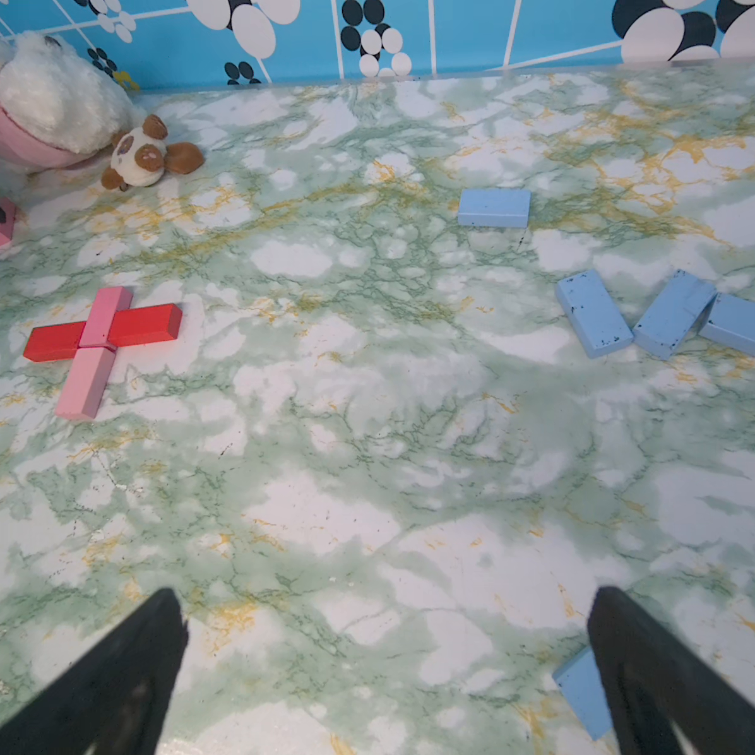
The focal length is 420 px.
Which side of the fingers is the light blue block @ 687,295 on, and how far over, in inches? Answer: Right by 8.7 in.
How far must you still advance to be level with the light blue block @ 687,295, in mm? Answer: 234 mm.
